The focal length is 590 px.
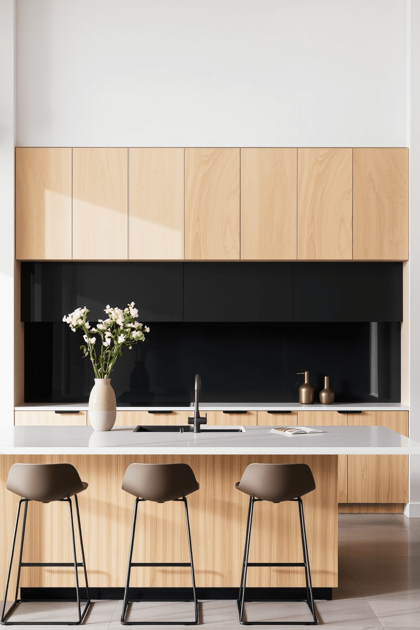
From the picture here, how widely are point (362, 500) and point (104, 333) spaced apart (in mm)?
2617

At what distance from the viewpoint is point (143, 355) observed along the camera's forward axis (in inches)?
212

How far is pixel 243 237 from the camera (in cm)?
483

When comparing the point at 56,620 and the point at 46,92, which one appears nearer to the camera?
the point at 56,620

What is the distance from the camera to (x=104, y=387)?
3390 millimetres

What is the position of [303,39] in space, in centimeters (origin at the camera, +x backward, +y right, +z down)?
(-496, 79, -232)

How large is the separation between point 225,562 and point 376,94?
3.89m

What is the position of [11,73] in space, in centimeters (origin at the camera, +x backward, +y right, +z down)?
(-487, -165, -200)

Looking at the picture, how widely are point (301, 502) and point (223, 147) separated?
3080mm

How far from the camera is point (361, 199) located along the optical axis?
4.83m

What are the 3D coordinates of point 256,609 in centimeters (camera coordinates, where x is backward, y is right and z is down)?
(-308, 24, 155)

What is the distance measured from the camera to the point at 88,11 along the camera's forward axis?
4.97 m

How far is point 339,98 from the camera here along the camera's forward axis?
494 cm

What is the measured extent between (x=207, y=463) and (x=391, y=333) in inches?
105

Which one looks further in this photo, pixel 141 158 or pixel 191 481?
pixel 141 158

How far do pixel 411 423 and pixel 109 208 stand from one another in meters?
3.04

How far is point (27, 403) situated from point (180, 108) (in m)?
2.83

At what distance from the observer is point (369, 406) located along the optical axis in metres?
4.88

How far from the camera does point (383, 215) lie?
15.8 feet

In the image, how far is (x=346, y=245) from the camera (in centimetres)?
482
